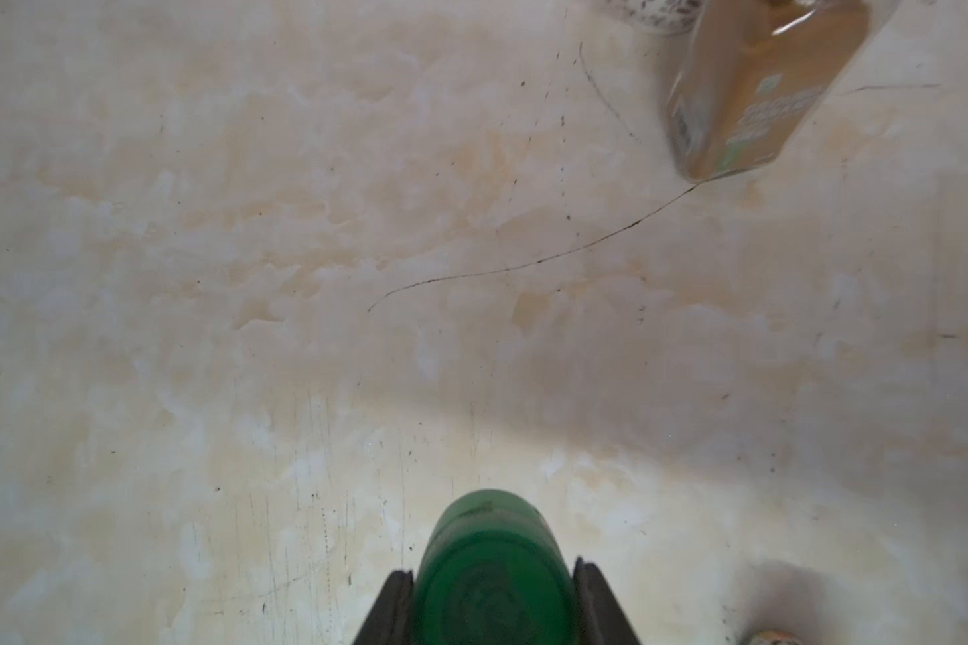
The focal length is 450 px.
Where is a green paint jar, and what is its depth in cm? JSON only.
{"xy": [495, 600], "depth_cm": 8.3}
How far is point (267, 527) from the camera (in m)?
0.21
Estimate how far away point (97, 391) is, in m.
0.23
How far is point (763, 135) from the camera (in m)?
0.18
